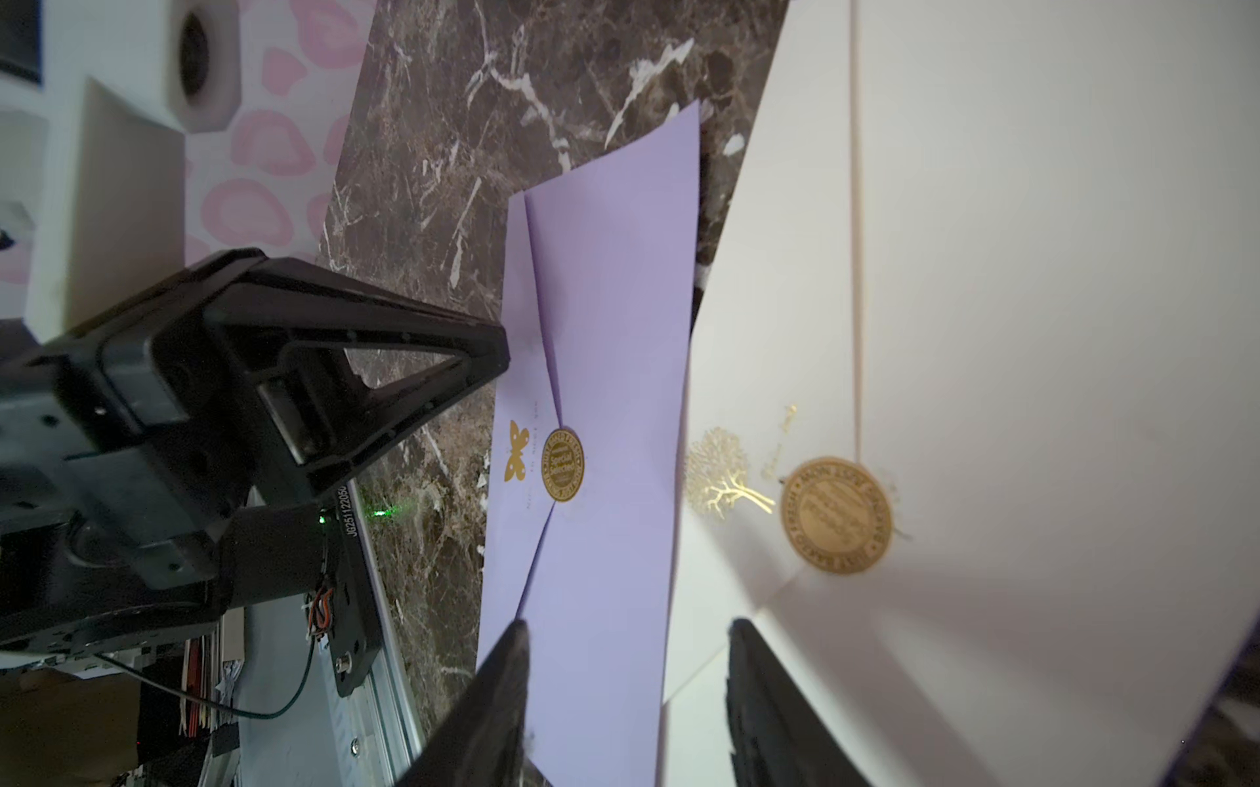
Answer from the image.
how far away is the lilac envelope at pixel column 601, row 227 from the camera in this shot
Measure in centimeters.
16 cm
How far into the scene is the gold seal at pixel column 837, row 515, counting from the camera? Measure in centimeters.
10 cm
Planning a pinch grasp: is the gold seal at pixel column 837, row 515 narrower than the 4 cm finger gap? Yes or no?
Yes
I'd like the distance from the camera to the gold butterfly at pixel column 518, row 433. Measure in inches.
8 in
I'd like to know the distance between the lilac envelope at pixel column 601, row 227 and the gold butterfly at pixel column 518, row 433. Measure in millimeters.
88 mm
